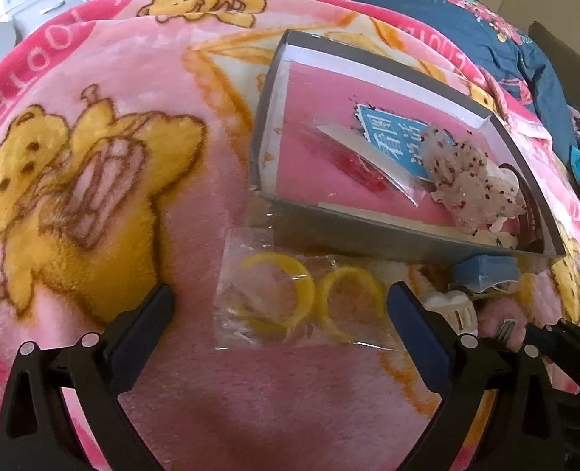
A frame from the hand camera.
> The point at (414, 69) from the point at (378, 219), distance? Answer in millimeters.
approx. 220 millimeters
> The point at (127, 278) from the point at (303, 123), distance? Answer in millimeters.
approx. 162 millimeters
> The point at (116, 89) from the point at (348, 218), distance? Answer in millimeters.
approx. 222 millimeters
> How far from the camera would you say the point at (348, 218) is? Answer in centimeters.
approx. 11 centimeters
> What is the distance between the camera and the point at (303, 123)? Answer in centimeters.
approx. 19 centimeters
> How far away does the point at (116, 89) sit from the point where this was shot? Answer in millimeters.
approx. 167 millimeters
